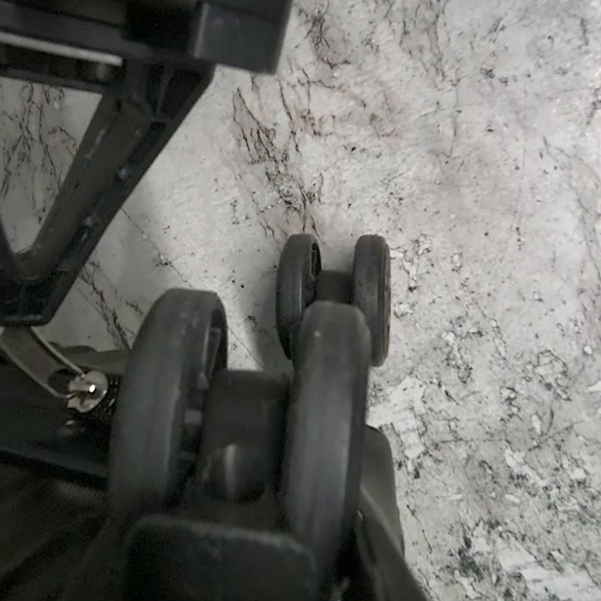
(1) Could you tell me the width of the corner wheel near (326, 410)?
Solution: About 1.1 cm.
